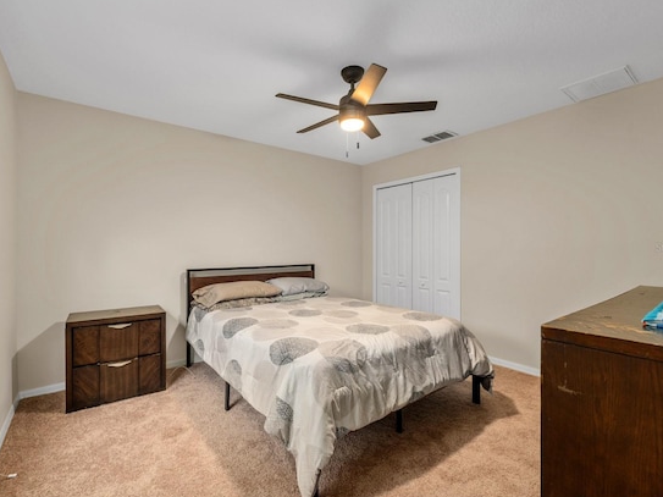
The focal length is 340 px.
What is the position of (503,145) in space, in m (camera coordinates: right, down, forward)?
(1.78, -1.07, 3.63)

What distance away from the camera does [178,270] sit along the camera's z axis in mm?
3440

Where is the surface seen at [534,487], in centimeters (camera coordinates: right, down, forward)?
(105, 125, 183)

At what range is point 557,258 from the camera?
10.8 feet

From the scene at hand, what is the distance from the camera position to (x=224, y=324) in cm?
264

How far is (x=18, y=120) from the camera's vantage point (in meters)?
2.62

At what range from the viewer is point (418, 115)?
326 cm

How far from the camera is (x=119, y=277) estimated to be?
308 centimetres

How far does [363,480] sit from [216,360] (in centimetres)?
137

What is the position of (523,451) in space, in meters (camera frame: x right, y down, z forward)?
(1.17, 1.24, 2.14)

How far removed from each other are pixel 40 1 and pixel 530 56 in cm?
297

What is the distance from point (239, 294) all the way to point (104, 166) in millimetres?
1743

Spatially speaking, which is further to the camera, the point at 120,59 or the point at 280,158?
the point at 280,158

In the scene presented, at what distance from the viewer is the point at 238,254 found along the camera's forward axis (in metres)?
3.88

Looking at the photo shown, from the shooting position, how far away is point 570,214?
321cm

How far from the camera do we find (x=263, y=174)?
4092mm

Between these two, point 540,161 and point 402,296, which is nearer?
point 540,161

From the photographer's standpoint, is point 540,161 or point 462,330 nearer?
point 462,330

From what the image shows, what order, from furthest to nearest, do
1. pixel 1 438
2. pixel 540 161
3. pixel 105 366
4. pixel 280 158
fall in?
pixel 280 158 → pixel 540 161 → pixel 105 366 → pixel 1 438

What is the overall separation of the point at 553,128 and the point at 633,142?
600mm

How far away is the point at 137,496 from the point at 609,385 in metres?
2.06

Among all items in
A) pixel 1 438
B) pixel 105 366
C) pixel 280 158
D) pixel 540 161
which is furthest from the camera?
pixel 280 158

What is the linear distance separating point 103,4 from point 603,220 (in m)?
3.93
